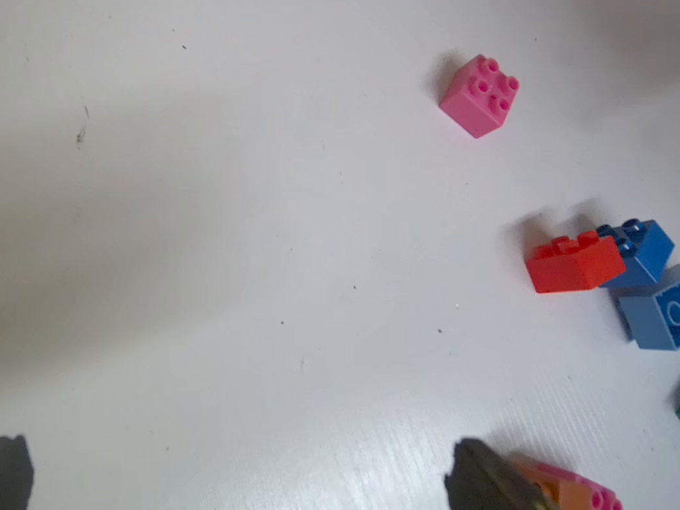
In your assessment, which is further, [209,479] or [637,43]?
[637,43]

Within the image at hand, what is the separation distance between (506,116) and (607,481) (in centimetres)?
20.1

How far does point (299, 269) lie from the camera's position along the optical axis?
0.223m

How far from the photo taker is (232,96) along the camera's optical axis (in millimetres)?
217

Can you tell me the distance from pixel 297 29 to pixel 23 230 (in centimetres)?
17.7

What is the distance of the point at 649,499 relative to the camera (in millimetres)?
310

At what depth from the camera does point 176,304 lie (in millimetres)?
191

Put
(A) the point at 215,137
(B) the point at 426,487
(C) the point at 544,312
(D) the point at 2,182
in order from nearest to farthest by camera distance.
(D) the point at 2,182 → (A) the point at 215,137 → (B) the point at 426,487 → (C) the point at 544,312

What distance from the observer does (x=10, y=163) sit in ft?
0.532

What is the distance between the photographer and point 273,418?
0.680 feet

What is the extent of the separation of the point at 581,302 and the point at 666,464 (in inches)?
3.92

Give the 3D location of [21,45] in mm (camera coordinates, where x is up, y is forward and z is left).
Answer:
(92, 169, 149)

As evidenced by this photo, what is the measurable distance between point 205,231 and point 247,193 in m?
0.029

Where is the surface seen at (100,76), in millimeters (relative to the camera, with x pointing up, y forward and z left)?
(81, 185, 116)

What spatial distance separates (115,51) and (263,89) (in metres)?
0.079

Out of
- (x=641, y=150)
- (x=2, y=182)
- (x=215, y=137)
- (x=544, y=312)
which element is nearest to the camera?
(x=2, y=182)

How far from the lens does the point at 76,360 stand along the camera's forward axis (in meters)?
0.168

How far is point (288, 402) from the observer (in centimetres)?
21.2

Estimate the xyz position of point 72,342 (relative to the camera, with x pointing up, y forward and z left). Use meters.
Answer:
(-0.036, 0.168, 0.114)

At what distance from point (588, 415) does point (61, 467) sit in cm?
28.3

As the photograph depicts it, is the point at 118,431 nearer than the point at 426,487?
Yes

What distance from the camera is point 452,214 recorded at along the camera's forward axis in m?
0.274

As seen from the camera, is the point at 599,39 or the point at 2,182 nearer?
the point at 2,182
